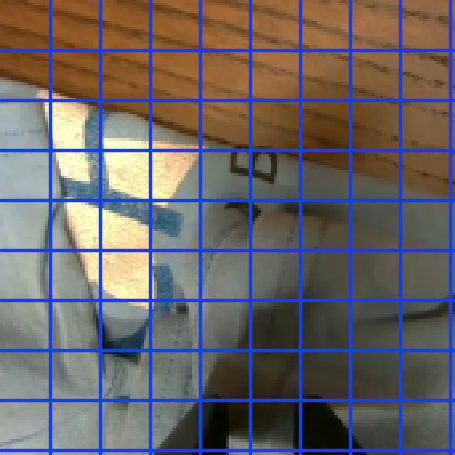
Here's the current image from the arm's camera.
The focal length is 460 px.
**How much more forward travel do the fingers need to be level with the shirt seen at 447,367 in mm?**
About 22 millimetres

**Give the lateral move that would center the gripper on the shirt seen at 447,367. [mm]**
48 millimetres to the right

